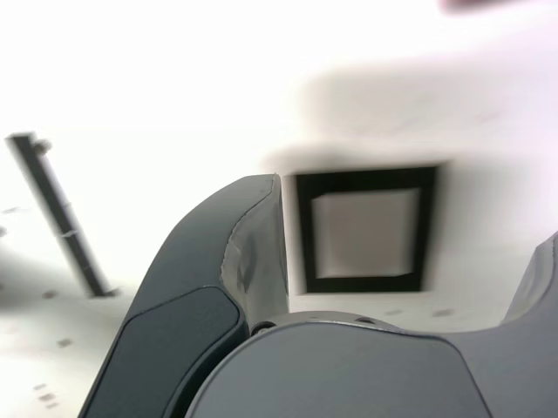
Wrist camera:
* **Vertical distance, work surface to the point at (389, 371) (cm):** 17.1
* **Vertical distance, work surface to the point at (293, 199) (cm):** 0.0
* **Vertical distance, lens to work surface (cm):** 20.5
